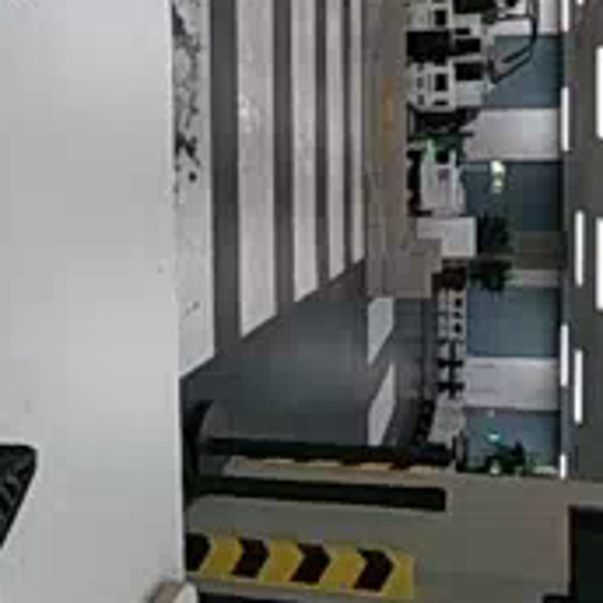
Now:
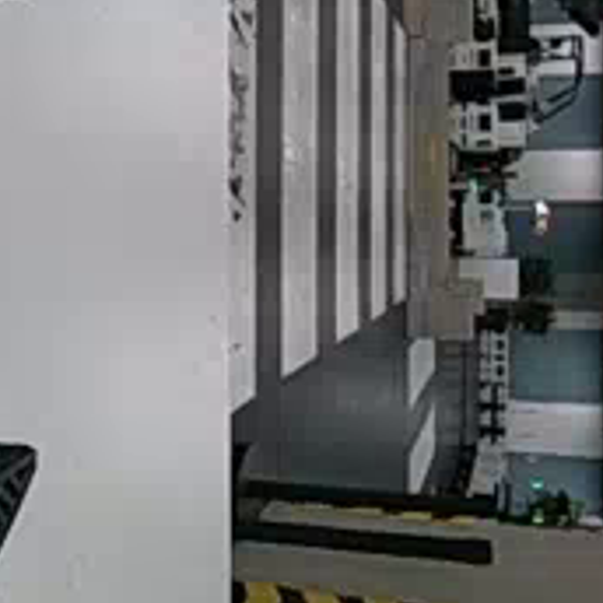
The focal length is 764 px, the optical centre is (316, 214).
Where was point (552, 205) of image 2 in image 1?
[507, 164]
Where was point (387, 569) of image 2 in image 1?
[345, 518]
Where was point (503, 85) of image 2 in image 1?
[459, 45]
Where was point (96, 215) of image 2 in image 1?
[37, 167]
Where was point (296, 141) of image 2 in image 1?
[251, 102]
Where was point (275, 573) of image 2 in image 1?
[237, 525]
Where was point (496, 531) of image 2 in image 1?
[450, 479]
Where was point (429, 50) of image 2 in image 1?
[385, 9]
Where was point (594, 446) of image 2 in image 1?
[548, 399]
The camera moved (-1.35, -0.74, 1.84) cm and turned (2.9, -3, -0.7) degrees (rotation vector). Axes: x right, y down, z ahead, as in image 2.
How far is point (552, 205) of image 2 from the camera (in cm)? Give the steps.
Match in image 1: (507, 164)
Lens distortion: small
Corrected for the turn = (507, 164) rotated by (-2.9, 3, 0.7) degrees = (550, 205)
Disparity in x = 550 - 552 = -2 px, too small to triangulate
Depth by eye ≈ 1153.5 cm
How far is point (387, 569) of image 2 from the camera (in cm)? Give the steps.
Match in image 1: (345, 518)
Lens distortion: small
Corrected for the turn = (345, 518) rotated by (-2.9, 3, 0.7) degrees = (382, 565)
Disparity in x = 382 - 387 = -5 px, too small to triangulate
Depth by eye ≈ 245.2 cm
